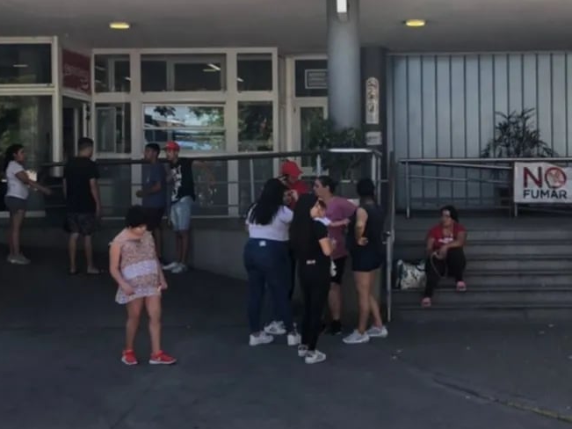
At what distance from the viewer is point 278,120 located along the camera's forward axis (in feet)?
58.8

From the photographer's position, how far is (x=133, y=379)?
8.85 m

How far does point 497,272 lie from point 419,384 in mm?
3516

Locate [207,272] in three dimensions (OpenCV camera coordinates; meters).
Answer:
(-0.96, 0.72, 12.63)

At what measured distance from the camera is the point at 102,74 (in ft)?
58.3

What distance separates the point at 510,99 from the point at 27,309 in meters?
10.0

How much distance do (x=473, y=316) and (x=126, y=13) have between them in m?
6.51

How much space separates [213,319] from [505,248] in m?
3.57

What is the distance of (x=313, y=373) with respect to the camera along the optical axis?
8.81m

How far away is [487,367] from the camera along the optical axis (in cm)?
875

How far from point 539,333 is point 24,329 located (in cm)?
531

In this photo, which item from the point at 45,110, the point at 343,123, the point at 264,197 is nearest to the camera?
the point at 264,197

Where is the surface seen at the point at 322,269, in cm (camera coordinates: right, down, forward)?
(35, 50, 929)

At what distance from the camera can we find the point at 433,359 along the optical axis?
913cm

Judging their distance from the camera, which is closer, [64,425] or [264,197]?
[64,425]

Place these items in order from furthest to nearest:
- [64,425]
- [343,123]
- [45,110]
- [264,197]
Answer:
[45,110] > [343,123] > [264,197] > [64,425]

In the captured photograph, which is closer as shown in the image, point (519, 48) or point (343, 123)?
point (343, 123)

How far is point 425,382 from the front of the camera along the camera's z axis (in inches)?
330

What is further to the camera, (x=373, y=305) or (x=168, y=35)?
(x=168, y=35)

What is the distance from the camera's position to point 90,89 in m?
17.4

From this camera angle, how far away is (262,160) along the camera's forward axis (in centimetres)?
1222

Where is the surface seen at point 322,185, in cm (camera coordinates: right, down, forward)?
(35, -29, 966)

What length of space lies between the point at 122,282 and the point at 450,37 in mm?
8697
